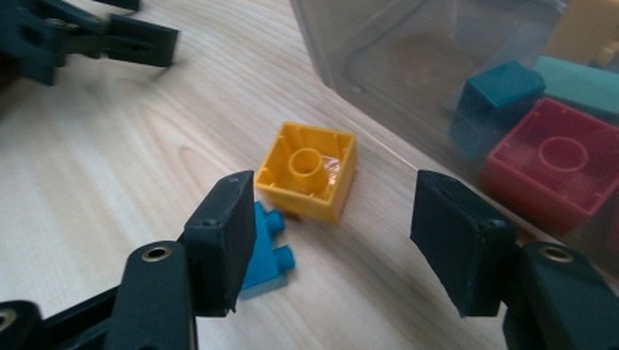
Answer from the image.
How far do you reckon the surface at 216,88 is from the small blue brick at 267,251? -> 114 millimeters.
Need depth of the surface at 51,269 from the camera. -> 146 millimeters.
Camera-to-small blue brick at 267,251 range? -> 114 millimeters.
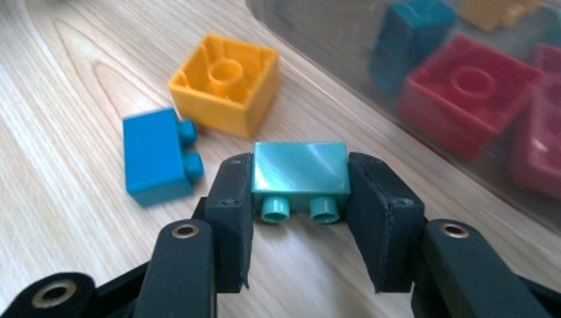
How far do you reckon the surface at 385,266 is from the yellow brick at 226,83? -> 80 millimeters.
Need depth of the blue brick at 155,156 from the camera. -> 107 millimeters.
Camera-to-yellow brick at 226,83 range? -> 115 millimeters.
